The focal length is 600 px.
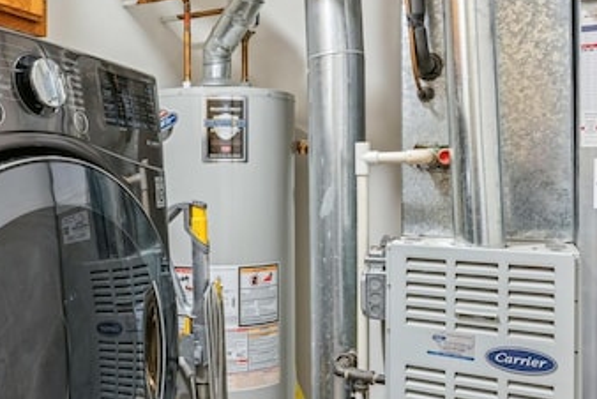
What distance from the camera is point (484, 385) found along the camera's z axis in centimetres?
116

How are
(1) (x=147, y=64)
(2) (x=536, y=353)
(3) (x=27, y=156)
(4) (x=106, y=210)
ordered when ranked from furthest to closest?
(1) (x=147, y=64)
(2) (x=536, y=353)
(4) (x=106, y=210)
(3) (x=27, y=156)

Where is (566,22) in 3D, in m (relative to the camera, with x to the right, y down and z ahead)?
(0.52, -0.36, 1.29)

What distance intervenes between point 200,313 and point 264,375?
2.19 feet

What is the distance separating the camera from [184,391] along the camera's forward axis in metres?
1.09

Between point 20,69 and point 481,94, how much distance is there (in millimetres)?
845

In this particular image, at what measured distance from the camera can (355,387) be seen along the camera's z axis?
1422 millimetres

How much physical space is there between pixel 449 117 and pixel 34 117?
817 millimetres

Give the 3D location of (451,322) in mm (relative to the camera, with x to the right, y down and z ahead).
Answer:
(275, 227, 1180)

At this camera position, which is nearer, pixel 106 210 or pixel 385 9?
pixel 106 210

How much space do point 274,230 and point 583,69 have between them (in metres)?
0.90

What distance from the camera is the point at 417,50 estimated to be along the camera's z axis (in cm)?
134

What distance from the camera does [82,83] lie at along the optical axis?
0.81 m

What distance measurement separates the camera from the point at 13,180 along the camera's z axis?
2.19ft

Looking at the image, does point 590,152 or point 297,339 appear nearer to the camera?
point 590,152

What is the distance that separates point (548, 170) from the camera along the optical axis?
131 centimetres

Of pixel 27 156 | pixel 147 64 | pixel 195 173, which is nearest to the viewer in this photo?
pixel 27 156

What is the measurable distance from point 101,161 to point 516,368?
0.81m

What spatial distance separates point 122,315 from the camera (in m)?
0.89

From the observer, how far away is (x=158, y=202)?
0.98 meters

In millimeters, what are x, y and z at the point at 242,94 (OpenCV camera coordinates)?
(-165, -304, 1714)

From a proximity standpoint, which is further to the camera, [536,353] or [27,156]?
[536,353]

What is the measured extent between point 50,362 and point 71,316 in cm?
7
